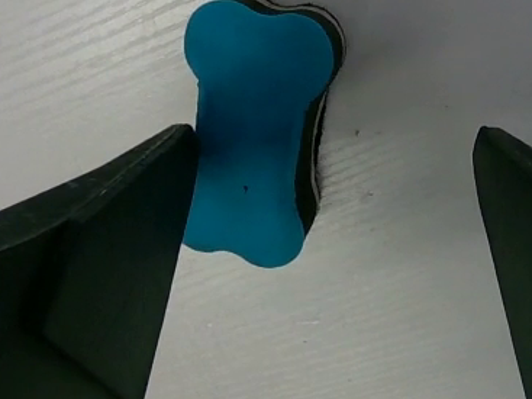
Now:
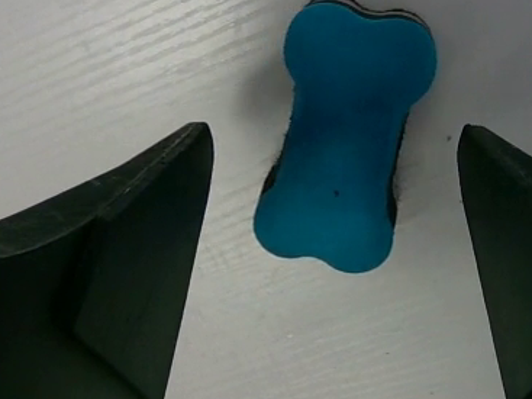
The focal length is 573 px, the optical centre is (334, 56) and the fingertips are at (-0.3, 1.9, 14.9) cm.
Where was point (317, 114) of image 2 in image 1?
[220, 110]
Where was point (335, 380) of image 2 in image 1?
[257, 368]
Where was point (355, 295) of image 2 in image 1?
[272, 287]
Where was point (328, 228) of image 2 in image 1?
[240, 223]
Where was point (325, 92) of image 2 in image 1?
[226, 87]
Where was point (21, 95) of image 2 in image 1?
out of view
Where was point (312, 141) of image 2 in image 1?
[216, 137]
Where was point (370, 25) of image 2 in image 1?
[267, 21]
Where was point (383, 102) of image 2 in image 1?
[283, 97]
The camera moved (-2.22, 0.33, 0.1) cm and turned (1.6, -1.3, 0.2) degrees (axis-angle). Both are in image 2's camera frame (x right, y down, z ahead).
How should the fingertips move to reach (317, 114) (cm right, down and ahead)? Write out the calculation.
In image 1: (220, 110)
Lens distortion: small
Corrected for the turn = (220, 110) rotated by (-1.6, 1.3, -0.2) degrees = (233, 126)
Parallax in x = 233 − 317 = -84 px
Pixels from centre = 233 − 334 = -101 px
Depth = (focal length × move right − pixels from centre × move ahead) ÷ parallax = (573 × (-2.22) − (-101) × 0.1) ÷ (-84) = (-1272.06 − (-10.1)) ÷ (-84) = -1261.96 ÷ (-84) = 15.0 cm
Right of the camera = (x − centre x) × depth ÷ focal length = (317 − 334) × 15.0 ÷ 573 = -0.4 cm
Down from the camera = (y − centre y) × depth ÷ focal length = (114 − 56) × 15.0 ÷ 573 = 1.5 cm
Offset = (right, down, depth) − fingertips = (-0.4, 1.5, 15.0) − (-0.3, 1.9, 14.9) = (-0.1, -0.4, 0.1) cm
Would the fingertips close on that exact spot? yes
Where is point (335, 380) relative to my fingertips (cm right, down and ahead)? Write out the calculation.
In image 1: (257, 368)
Lens distortion: small
Corrected for the turn = (257, 368) rotated by (-1.6, 1.3, -0.2) degrees = (270, 388)
Parallax in x = 270 − 335 = -65 px
Pixels from centre = 270 − 334 = -64 px
Depth = (focal length × move right − pixels from centre × move ahead) ÷ parallax = (573 × (-2.22) − (-64) × 0.1) ÷ (-65) = (-1272.06 − (-6.4)) ÷ (-65) = -1265.66 ÷ (-65) = 19.5 cm
Right of the camera = (x − centre x) × depth ÷ focal length = (335 − 334) × 19.5 ÷ 573 = 0.0 cm
Down from the camera = (y − centre y) × depth ÷ focal length = (380 − 56) × 19.5 ÷ 573 = 11.0 cm
Offset = (right, down, depth) − fingertips = (0.0, 11.0, 19.5) − (-0.3, 1.9, 14.9) = (0.3, 9.1, 4.6) cm
Would the fingertips close on that exact spot? no
